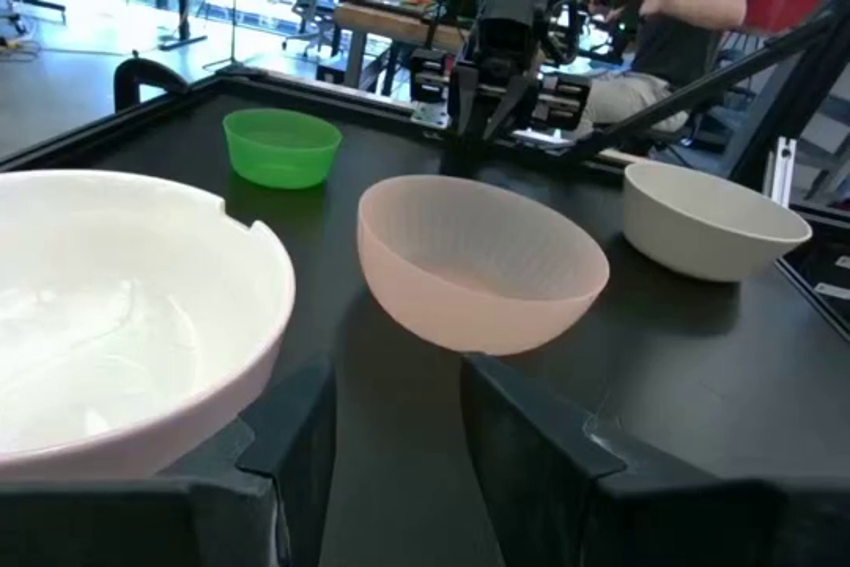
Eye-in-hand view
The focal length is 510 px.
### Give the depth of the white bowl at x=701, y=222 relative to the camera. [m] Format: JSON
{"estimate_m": 0.452}

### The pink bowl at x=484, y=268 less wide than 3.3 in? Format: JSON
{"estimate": false}

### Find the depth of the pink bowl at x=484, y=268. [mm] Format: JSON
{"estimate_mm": 419}

